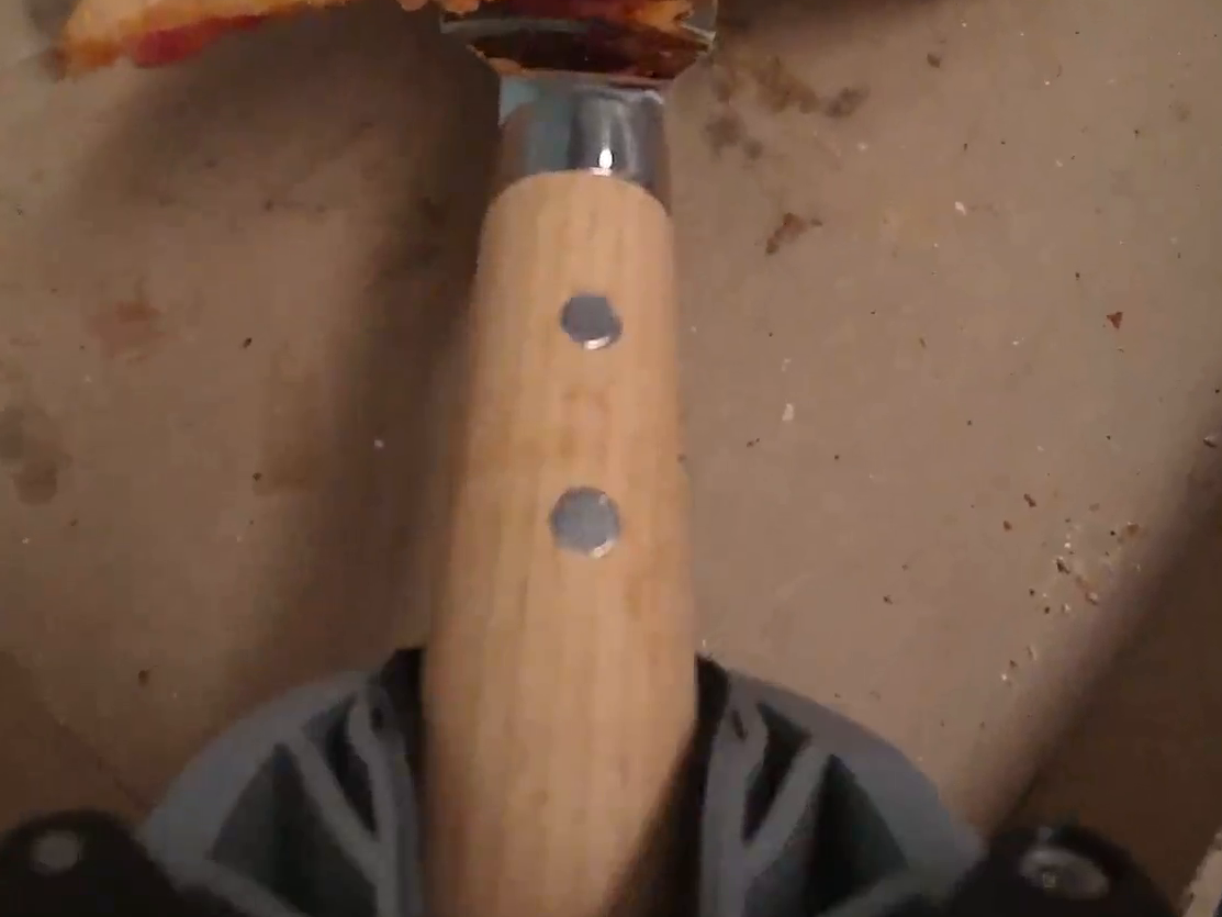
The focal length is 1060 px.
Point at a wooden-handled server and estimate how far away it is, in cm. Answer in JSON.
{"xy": [565, 636], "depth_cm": 10.4}
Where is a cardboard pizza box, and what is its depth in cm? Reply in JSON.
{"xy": [1092, 266], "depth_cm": 19.9}
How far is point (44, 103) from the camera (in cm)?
19.0
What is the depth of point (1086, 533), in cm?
17.8
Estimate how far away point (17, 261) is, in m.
0.178
